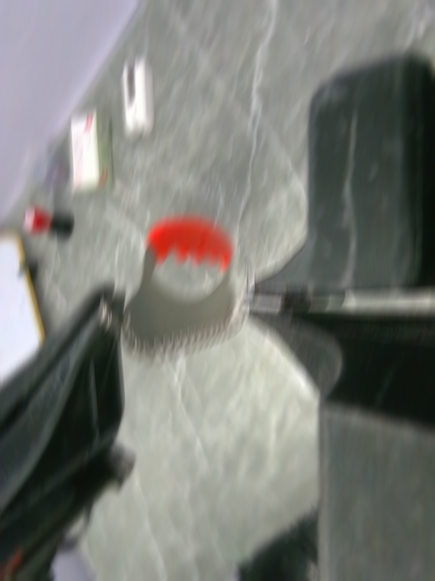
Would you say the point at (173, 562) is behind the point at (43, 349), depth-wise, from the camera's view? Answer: Yes.
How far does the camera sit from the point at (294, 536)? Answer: 0.458 metres.
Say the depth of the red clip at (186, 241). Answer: 0.242 metres.
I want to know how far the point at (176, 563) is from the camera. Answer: 0.533 metres.
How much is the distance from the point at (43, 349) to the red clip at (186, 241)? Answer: 0.112 metres.
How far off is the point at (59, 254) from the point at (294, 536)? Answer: 0.569 metres.
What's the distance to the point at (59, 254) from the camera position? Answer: 0.638 metres.
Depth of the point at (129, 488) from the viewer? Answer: 0.570 metres.
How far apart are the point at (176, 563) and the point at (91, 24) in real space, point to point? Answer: 0.845 metres.
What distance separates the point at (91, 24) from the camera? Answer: 0.561 metres.
